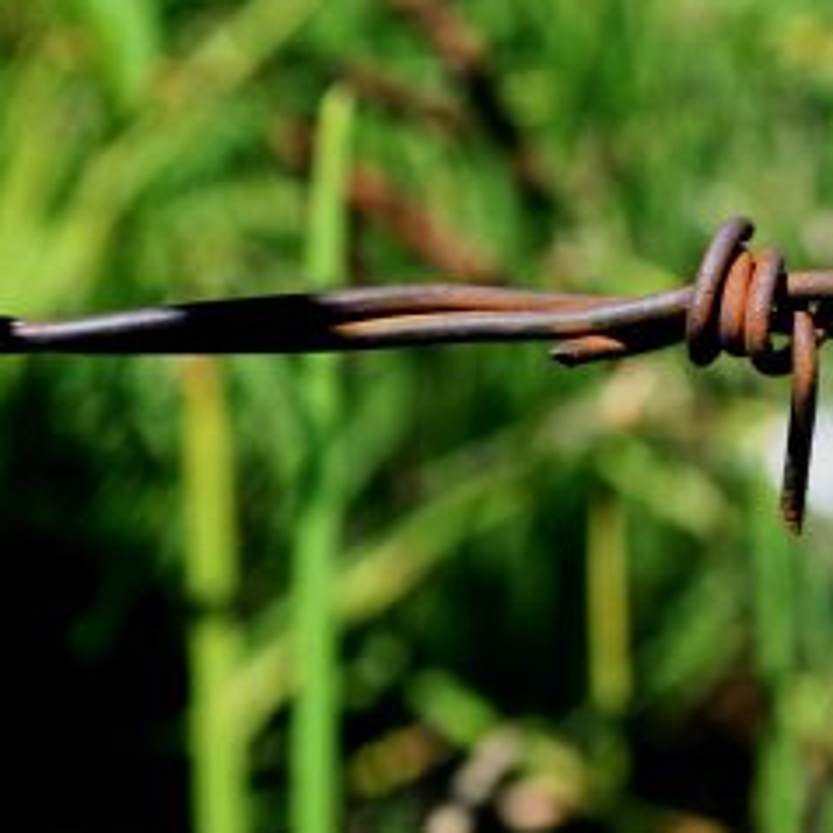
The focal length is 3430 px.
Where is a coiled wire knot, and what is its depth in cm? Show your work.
Position in the image: (754, 323)
Edge pixels: (750, 222), (785, 526)
Size in pixels = √((785 - 750)² + (526 - 222)²) = 306 px
True size ≈ 3.1 cm
Depth = focal length · true size / size in pixels = 3430 · 3.1 / 306 = 34.7 cm
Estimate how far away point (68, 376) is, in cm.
63.8
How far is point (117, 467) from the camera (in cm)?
64.9
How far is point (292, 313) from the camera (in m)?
0.353
